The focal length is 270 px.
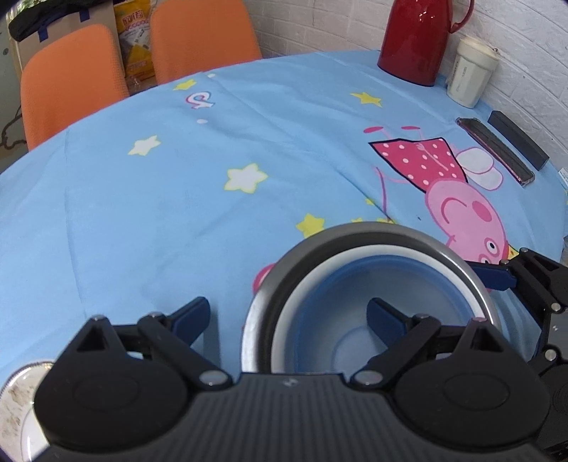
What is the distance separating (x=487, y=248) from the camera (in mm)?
199

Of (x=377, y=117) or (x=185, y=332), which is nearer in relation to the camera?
(x=185, y=332)

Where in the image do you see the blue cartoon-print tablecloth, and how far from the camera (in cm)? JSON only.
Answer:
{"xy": [142, 220], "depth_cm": 18.6}

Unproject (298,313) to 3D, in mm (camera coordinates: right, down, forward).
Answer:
(2, 34, 113)

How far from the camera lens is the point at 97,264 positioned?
159 mm

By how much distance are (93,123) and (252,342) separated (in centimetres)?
37.7

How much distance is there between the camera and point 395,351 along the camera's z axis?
0.233ft

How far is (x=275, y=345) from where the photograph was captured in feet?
0.342

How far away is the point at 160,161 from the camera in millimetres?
228

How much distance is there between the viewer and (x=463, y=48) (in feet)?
1.048

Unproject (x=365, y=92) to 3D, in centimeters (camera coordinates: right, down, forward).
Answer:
(11.0, -22.0, 35.4)

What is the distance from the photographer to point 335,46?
2.115 ft

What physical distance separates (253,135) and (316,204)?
11.1 cm

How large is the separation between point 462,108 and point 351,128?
309 mm

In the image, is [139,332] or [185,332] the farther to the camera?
[185,332]

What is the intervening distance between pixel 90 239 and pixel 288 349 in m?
0.183

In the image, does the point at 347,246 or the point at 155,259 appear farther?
the point at 155,259

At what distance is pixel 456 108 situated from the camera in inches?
15.18
